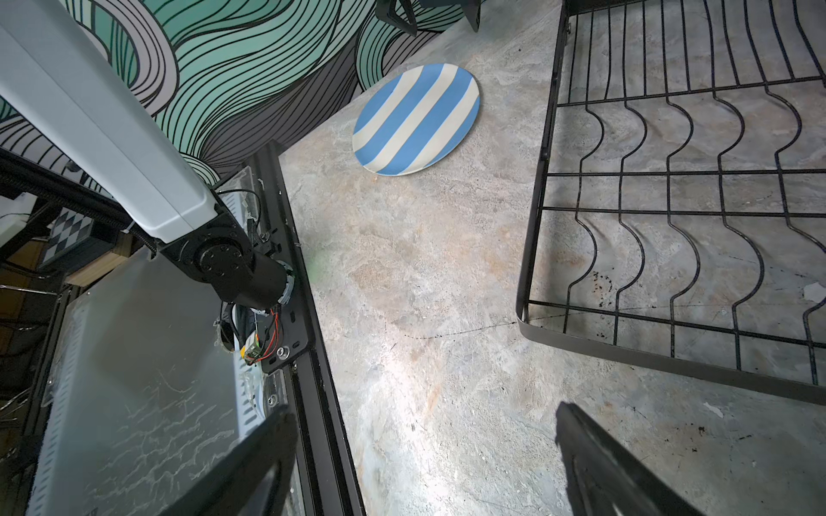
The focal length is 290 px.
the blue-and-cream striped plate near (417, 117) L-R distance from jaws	0.9cm to the left
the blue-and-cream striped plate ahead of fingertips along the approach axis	41.9cm
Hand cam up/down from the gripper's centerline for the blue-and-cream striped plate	Up
